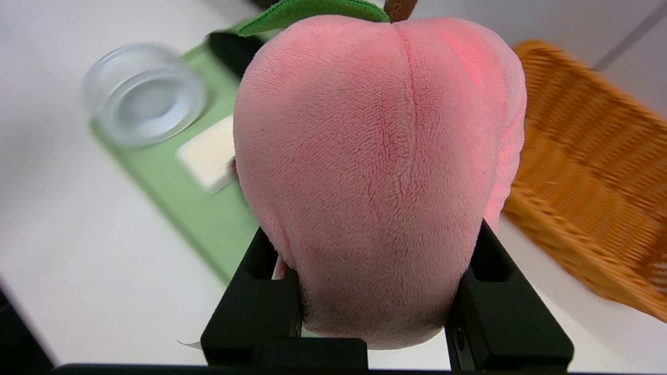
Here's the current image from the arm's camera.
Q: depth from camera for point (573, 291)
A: 359 mm
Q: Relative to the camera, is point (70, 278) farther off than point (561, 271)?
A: No
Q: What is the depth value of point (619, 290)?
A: 309 mm
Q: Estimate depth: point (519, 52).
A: 376 mm
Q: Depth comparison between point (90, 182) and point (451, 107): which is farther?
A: Point (90, 182)
